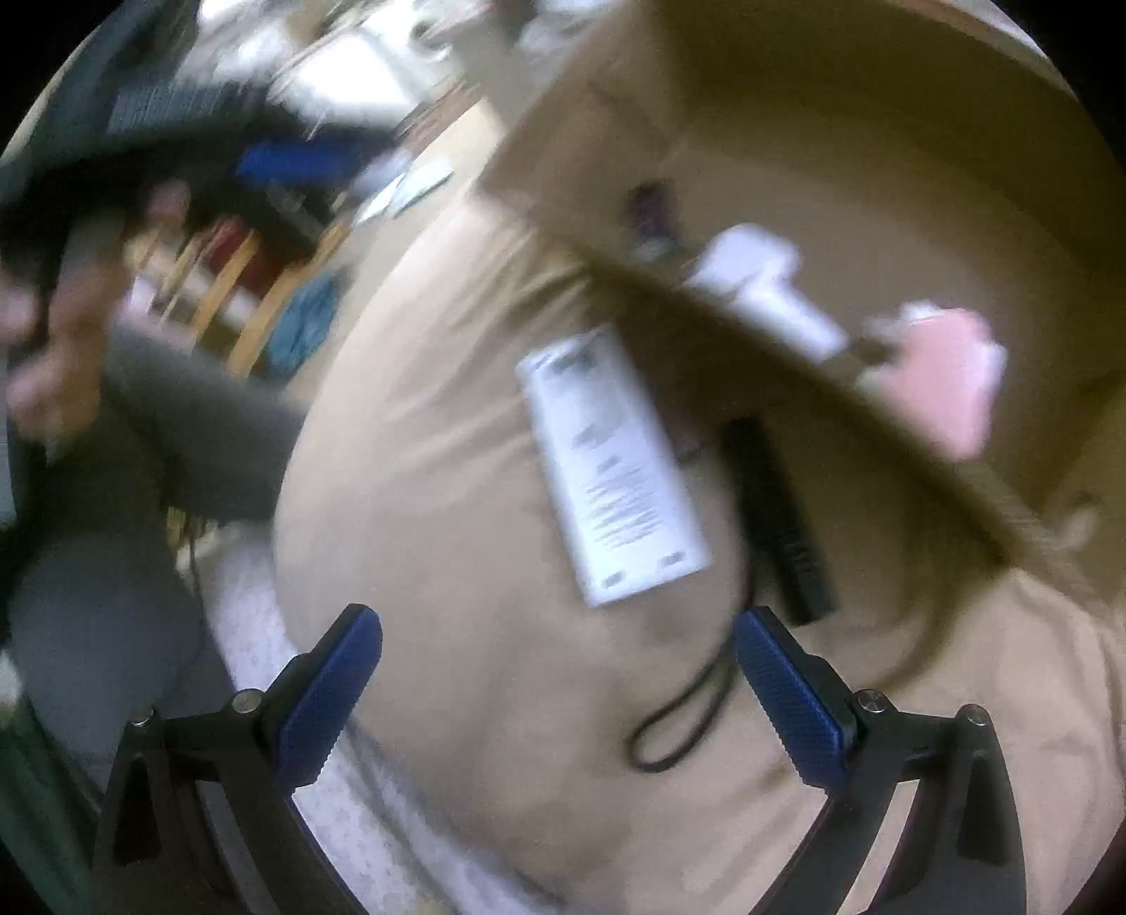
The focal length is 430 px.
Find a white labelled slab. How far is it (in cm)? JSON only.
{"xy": [610, 462], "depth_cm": 18.2}
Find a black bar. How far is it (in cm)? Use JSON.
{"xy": [781, 521], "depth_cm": 15.0}
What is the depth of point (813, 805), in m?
0.111
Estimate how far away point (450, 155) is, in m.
1.301
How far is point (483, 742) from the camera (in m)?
0.168
